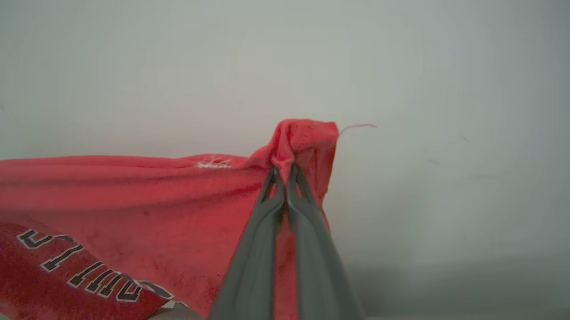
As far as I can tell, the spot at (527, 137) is twenty centimetres from the camera.
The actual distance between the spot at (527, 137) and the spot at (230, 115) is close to twenty-nine centimetres.
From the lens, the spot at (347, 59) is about eighteen centimetres away.
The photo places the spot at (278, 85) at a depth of twenty centimetres.
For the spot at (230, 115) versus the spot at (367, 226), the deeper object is the spot at (367, 226).
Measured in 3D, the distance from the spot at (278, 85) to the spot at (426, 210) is twenty-two centimetres.
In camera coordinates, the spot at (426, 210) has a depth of twenty-five centimetres.
